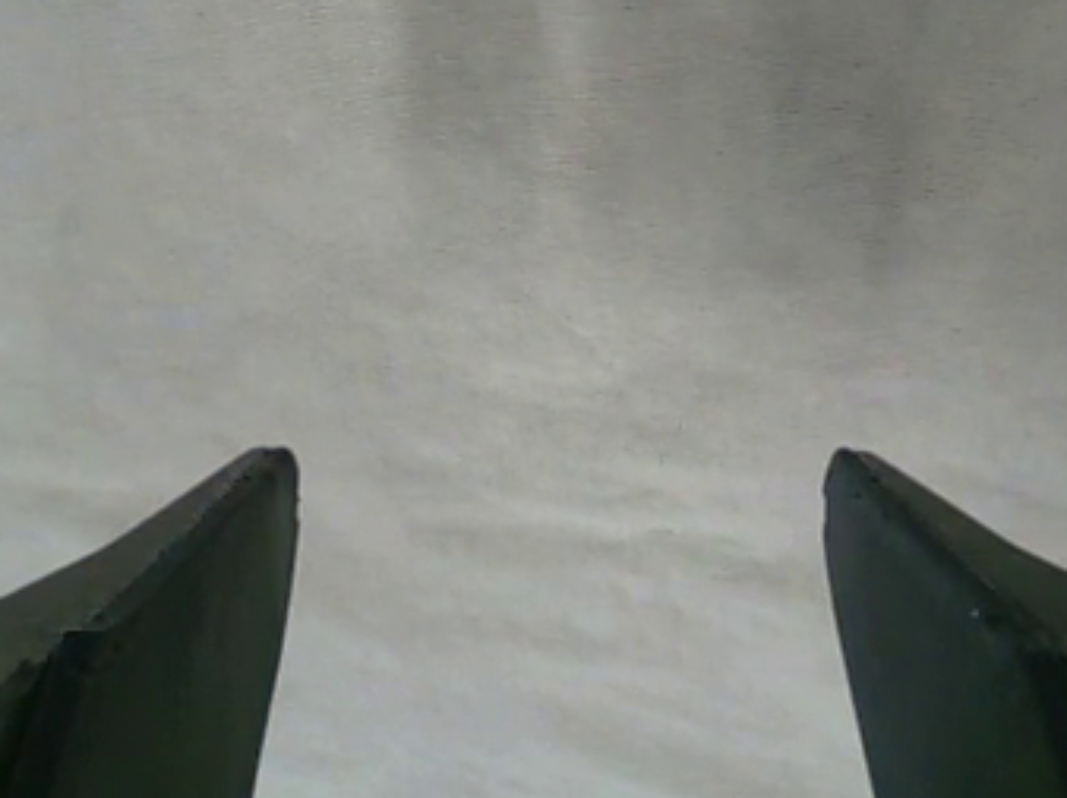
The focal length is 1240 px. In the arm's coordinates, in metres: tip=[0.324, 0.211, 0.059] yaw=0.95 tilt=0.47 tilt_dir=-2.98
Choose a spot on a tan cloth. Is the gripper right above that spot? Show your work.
Tan cloth: pixel (576, 36)
Going straight down, the gripper lands at: (667, 289)
Offset right in the picture ≈ -0.014 m
Offset up in the picture ≈ 0.038 m
Picture right, in the arm's axes = (cos(yaw), sin(yaw)) = (cos(0.95), sin(0.95)) = (0.582, 0.813)
Picture up, in the arm's axes = (-sin(yaw), cos(yaw)) = (-0.813, 0.582)
Move = offset right × picture right + offset up × picture up = -0.014 × (0.582, 0.813) + 0.038 × (-0.813, 0.582) = (-0.039, 0.011) m
Target = tip + move = (0.324, 0.211) + (-0.039, 0.011) = (0.285, 0.222) m
Length of the move = √((-0.039)² + 0.011²) = 0.041 m
Lined up (within 0.02 m)? 0.041 ≥ 0.02, so no
